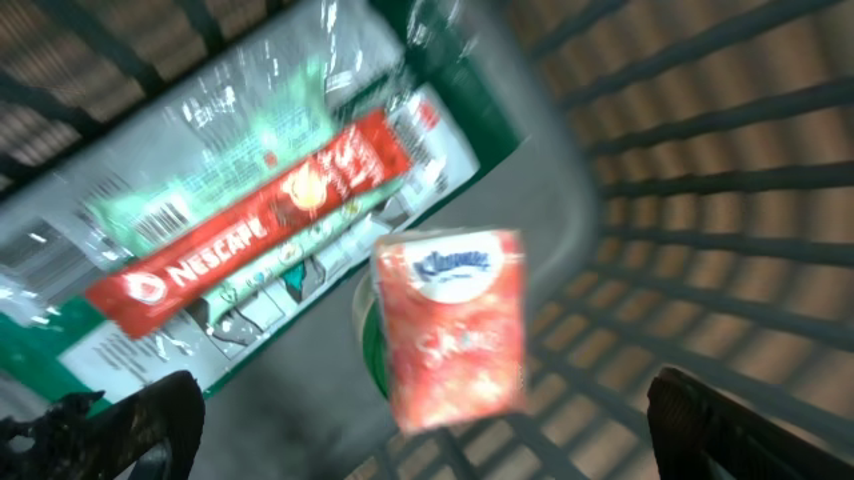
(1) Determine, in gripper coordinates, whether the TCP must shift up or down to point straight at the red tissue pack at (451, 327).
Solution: down
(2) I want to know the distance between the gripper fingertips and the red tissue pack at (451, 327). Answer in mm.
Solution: 66
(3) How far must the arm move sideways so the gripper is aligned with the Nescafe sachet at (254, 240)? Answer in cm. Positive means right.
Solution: -7.9
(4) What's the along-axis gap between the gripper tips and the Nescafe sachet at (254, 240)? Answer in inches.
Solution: 4.2
